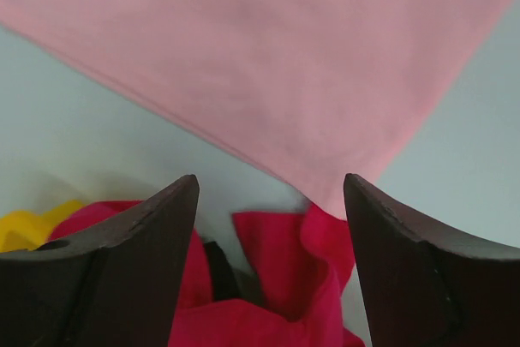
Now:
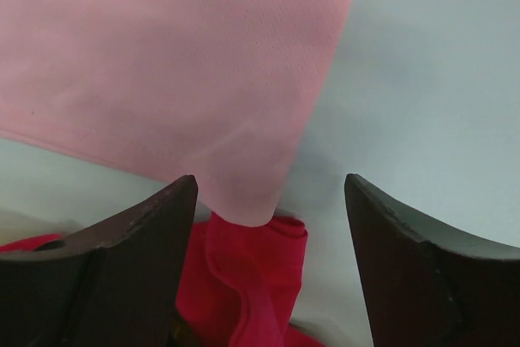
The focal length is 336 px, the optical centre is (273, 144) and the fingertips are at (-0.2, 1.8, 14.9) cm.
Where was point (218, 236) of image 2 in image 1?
[315, 221]
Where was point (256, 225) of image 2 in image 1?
[341, 218]
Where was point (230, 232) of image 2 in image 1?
[323, 220]
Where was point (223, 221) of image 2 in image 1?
[321, 211]
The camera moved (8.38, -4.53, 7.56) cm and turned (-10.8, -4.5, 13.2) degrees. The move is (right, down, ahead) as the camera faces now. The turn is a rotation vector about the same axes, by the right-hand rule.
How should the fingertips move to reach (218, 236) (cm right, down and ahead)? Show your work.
Same point in image 1: (315, 221)
Lens distortion: small
With the camera's turn undone = (315, 221) rotated by (10.8, 4.5, -13.2) degrees = (350, 143)
Shift in x = 350 - 218 = 132 px
Pixels from centre = 350 - 273 = 77 px
Depth = (focal length * move right - pixels from centre * move ahead) / shift = (336 * 8.38 - 77 * 7.56) / 132 = (2815.68 - 582.12) / 132 = 2233.56 / 132 = 16.9 cm
Right of the camera = (x - centre x) * depth / focal length = (218 - 273) * 16.9 / 336 = -2.8 cm
Down from the camera = (y - centre y) * depth / focal length = (236 - 144) * 16.9 / 336 = 4.6 cm
Offset = (right, down, depth) - fingertips = (-2.8, 4.6, 16.9) - (-0.2, 1.8, 14.9) = (-2.6, 2.8, 2.0) cm
Between the fingers? no
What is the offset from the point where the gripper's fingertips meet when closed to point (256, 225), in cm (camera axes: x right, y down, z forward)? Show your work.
Same point in image 1: (341, 218)
Lens distortion: small
With the camera's turn undone = (341, 218) rotated by (10.8, 4.5, -13.2) degrees = (375, 134)
Shift in x = 375 - 256 = 119 px
Pixels from centre = 375 - 273 = 102 px
Depth = (focal length * move right - pixels from centre * move ahead) / shift = (336 * 8.38 - 102 * 7.56) / 119 = (2815.68 - 771.12) / 119 = 2044.56 / 119 = 17.2 cm
Right of the camera = (x - centre x) * depth / focal length = (256 - 273) * 17.2 / 336 = -0.9 cm
Down from the camera = (y - centre y) * depth / focal length = (225 - 144) * 17.2 / 336 = 4.1 cm
Offset = (right, down, depth) - fingertips = (-0.9, 4.1, 17.2) - (-0.2, 1.8, 14.9) = (-0.7, 2.3, 2.3) cm
Between the fingers? no
